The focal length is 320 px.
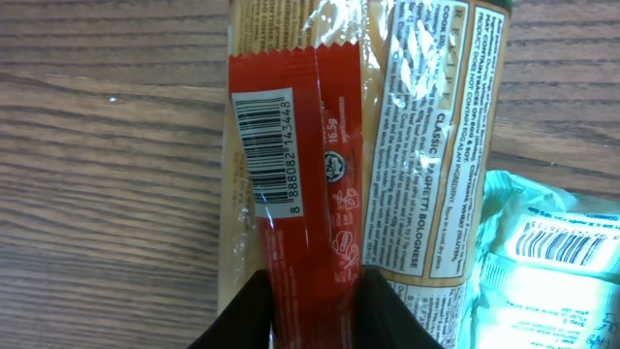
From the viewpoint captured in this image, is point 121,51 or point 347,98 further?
point 121,51

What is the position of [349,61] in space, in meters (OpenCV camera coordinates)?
(0.009, -0.026, 0.072)

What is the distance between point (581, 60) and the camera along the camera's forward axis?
0.11 m

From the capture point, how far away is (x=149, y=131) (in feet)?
0.40

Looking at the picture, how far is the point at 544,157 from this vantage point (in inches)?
4.56

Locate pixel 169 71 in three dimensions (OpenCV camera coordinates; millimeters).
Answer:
(-53, -39, 117)

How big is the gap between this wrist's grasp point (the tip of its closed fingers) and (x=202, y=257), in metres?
0.05

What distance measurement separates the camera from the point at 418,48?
0.08 meters

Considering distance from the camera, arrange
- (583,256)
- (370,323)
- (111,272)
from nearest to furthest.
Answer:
1. (370,323)
2. (583,256)
3. (111,272)

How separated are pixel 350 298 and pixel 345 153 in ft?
0.12

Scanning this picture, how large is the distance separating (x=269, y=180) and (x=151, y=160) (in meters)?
0.07

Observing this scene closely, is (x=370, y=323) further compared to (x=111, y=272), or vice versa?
(x=111, y=272)

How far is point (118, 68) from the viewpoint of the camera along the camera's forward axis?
0.386 feet

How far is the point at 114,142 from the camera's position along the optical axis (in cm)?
12.2

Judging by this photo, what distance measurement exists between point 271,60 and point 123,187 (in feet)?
0.29

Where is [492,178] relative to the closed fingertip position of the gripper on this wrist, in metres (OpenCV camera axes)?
(0.064, -0.033, 0.013)

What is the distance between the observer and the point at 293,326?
0.08 metres

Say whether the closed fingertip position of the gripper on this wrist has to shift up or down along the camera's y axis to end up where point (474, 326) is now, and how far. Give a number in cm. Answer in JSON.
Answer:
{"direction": "down", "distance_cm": 2.2}

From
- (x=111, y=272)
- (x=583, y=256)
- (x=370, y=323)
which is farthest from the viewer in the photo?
(x=111, y=272)

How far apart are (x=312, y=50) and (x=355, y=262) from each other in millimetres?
52

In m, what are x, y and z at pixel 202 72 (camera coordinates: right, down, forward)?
(-0.040, -0.038, 0.117)

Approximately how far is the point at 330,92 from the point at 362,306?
5.1cm

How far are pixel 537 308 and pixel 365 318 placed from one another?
0.08 metres

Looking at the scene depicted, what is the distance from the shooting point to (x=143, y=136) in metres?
0.12

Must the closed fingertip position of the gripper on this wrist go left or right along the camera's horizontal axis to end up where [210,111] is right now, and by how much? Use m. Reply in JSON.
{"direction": "left", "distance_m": 0.037}

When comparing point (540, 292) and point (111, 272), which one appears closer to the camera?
point (540, 292)

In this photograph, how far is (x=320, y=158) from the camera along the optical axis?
0.242 feet
